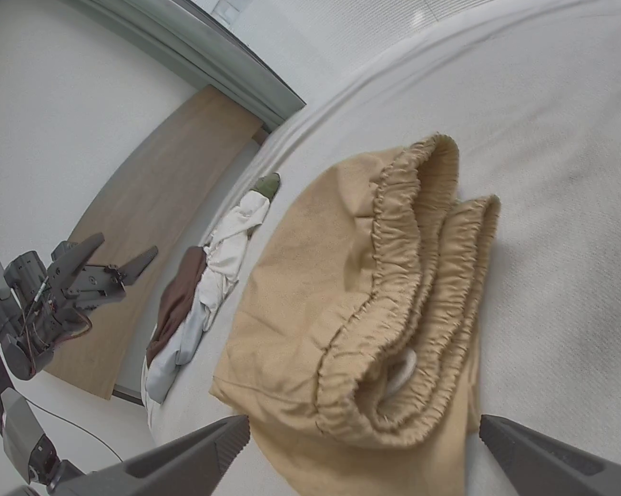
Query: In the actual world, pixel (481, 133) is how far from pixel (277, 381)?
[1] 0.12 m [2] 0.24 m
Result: [2] 0.24 m
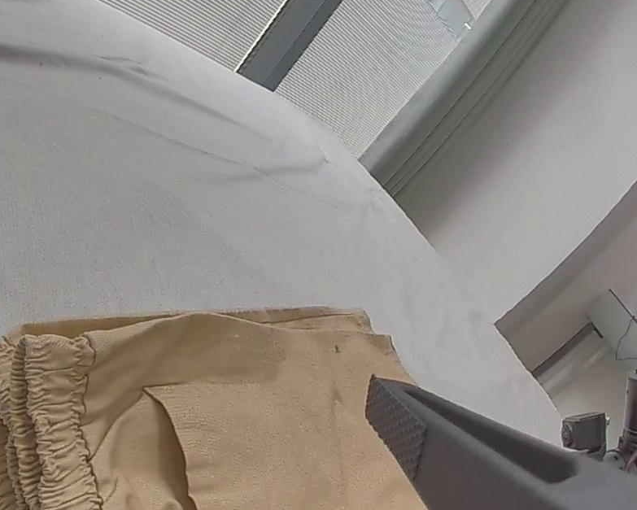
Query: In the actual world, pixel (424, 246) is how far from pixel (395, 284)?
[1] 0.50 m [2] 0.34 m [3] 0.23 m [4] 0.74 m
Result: [1] 0.50 m
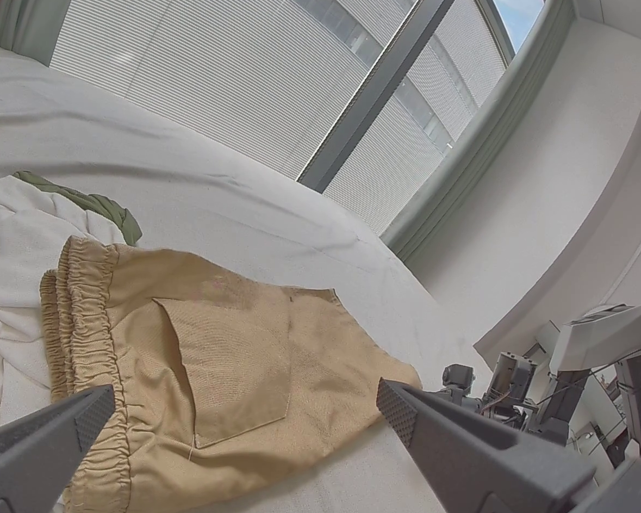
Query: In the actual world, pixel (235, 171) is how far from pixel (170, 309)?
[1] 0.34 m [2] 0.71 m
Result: [2] 0.71 m
